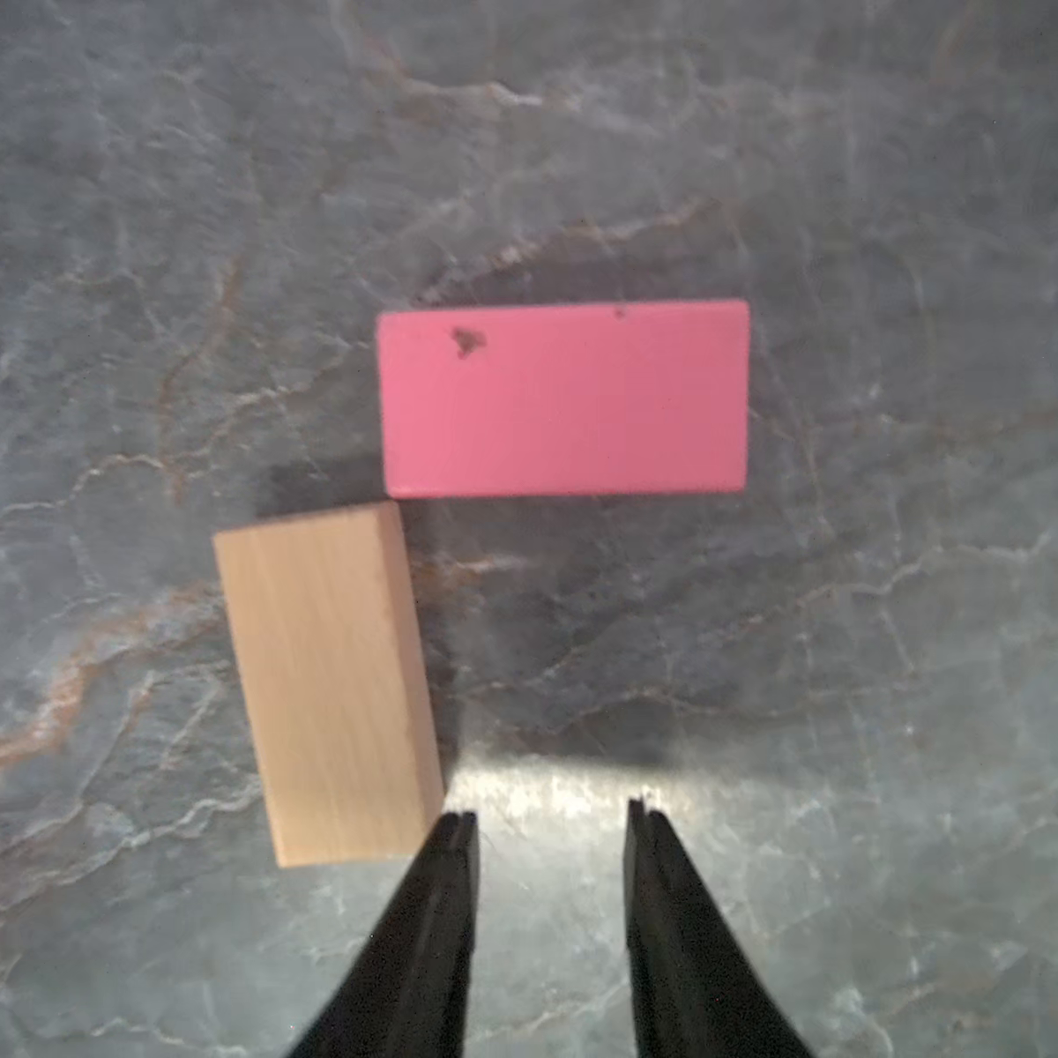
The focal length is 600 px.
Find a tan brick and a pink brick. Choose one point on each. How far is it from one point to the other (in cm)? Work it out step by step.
Tan brick: at (331, 683), depth: about 10.5 cm
Pink brick: at (564, 398), depth: about 9.7 cm
Difference across the image: about 6.1 cm
Depth difference = 10.5 - 9.7 = 0.8 cm
Straight-line distance = sqrt(difference across the image^2 + depth difference^2) = sqrt(6.1^2 + 0.8^2) = 6.2 cm
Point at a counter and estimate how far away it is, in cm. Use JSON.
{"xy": [977, 274], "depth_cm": 10.7}
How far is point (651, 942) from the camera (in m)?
0.08
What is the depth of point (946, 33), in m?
0.10
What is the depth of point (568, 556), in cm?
11.5
